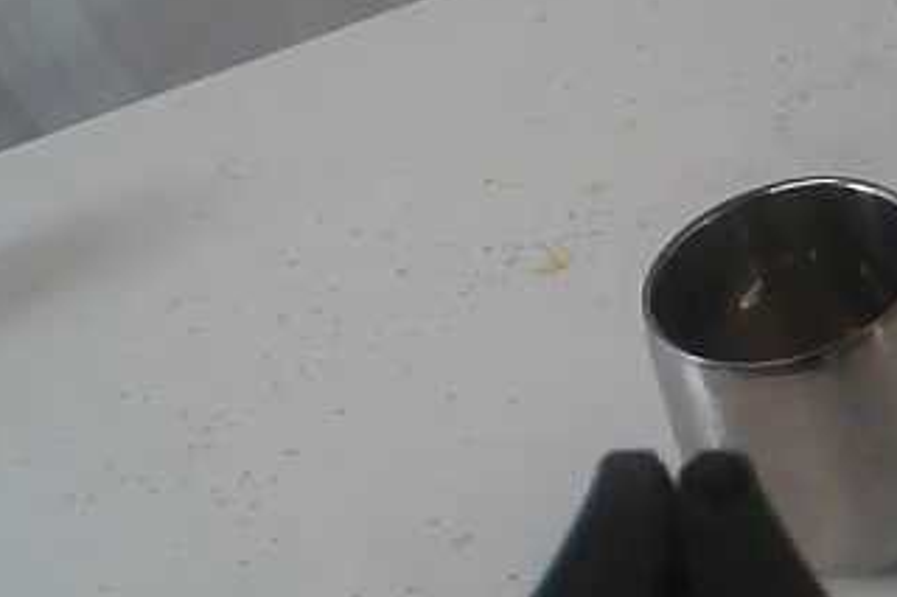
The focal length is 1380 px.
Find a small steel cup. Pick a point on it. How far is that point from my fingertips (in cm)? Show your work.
Where the fingertips would meet: at (673, 552), depth ~ 12.0 cm
Small steel cup: at (822, 371), depth ~ 28.6 cm
Forward = object depth - fingertip depth = 28.6 - 12.0 = 16.6 cm
Right of the fingertips ~ 3.3 cm
Down from the fingertips ~ 0.7 cm
Straight-line distance = sqrt(forward**2 + right**2 + down**2) = sqrt(16.6**2 + 3.3**2 + 0.7**2) = 16.9 cm
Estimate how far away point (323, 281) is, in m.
0.517
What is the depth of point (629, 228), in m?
0.481
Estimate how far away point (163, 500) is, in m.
0.435
